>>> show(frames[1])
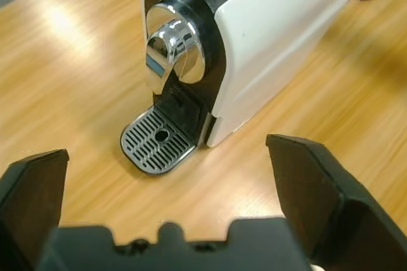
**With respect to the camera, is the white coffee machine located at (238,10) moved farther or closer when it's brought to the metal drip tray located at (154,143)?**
farther

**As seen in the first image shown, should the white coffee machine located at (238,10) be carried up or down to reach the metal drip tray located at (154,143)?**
down

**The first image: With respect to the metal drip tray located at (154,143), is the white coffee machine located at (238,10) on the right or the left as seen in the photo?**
right

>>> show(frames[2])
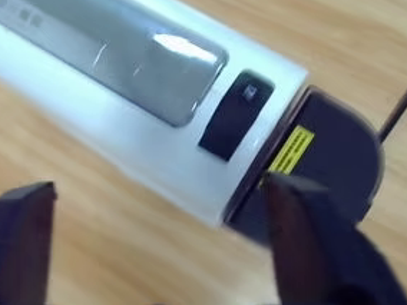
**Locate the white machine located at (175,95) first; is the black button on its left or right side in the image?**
right

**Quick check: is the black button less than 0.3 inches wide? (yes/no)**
No

